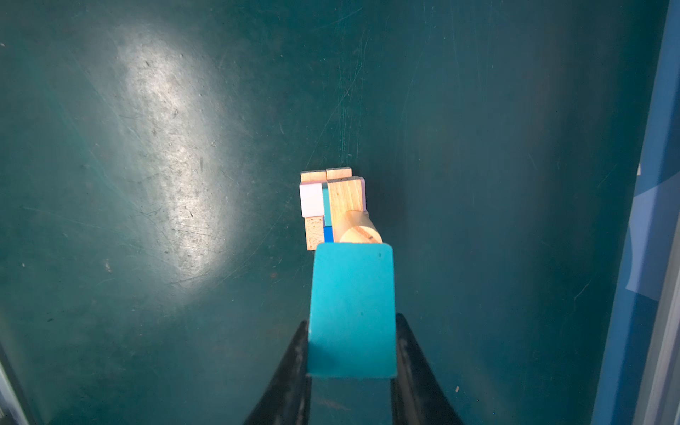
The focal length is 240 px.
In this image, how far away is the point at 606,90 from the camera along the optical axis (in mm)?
258

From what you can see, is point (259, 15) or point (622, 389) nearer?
point (259, 15)

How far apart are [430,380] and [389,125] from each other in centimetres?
21.1

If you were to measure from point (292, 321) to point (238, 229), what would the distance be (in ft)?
0.387

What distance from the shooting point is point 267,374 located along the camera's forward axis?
0.938 feet

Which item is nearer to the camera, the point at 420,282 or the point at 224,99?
the point at 224,99

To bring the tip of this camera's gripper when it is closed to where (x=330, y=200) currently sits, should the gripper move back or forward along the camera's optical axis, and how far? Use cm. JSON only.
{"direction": "forward", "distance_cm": 8.0}

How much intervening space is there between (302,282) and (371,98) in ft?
0.645

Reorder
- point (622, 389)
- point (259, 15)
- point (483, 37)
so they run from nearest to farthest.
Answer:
point (259, 15)
point (483, 37)
point (622, 389)

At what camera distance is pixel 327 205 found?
190mm

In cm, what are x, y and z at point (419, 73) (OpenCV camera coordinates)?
(7.6, -11.2, 23.4)

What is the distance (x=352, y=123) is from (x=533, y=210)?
231 mm

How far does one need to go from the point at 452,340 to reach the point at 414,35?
33.0 cm

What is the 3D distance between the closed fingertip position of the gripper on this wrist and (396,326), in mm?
23

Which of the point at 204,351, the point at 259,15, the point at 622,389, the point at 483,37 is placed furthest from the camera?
the point at 622,389

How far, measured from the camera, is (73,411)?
0.887 ft

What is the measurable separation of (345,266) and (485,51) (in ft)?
0.847

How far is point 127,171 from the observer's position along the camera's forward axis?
0.743 ft

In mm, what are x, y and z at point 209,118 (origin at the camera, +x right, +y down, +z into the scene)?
(-124, -67, 224)

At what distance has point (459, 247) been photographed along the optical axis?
277 millimetres

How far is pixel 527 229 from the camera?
0.282 meters

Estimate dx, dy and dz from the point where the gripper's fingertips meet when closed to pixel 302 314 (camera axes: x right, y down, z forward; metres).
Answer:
(-0.045, 0.078, 0.180)

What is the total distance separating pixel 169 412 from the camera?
28.3 centimetres

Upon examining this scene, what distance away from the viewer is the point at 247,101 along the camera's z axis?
22.4 cm

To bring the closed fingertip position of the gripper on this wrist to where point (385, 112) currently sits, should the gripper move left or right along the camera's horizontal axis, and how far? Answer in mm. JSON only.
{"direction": "right", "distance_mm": 44}

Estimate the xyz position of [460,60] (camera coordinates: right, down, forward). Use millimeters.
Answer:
(117, -124, 236)

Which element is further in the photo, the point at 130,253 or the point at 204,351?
the point at 204,351
